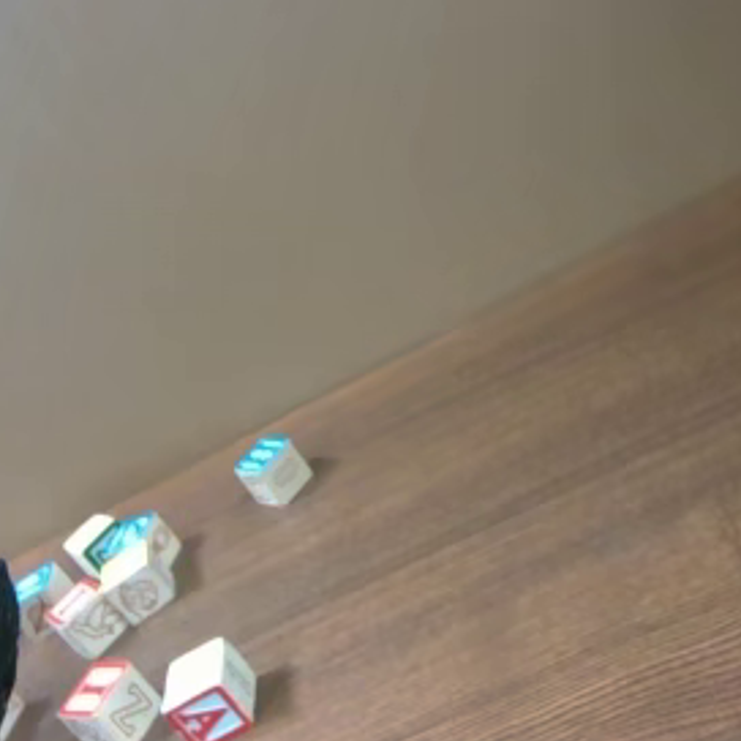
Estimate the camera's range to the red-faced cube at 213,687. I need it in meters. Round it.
about 0.38 meters
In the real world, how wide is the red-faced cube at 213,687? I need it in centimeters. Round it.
about 4 centimeters
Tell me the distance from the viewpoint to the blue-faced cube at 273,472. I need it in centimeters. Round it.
about 54 centimeters
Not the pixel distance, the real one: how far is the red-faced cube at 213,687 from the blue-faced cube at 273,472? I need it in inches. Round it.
about 7 inches
